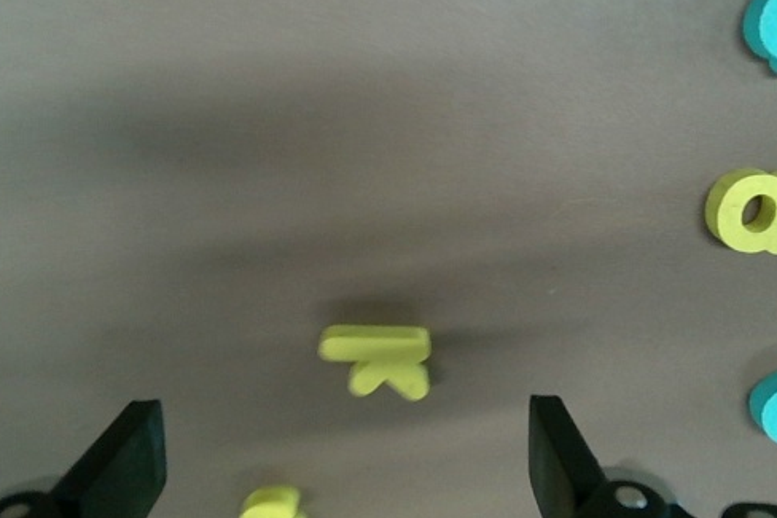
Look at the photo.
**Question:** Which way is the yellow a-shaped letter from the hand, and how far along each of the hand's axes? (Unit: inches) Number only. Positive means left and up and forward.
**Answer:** (-4.8, +1.9, +1.1)

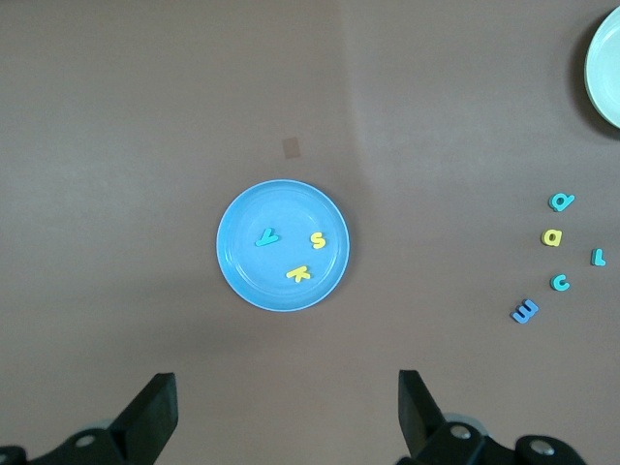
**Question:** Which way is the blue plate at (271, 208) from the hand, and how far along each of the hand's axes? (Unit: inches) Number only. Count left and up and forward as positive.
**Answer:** (+2.1, +2.7, +16.3)

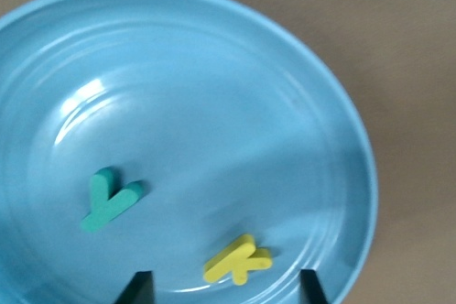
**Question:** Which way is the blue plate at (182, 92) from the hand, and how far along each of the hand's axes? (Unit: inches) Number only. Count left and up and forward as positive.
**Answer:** (+0.7, +3.5, +0.0)

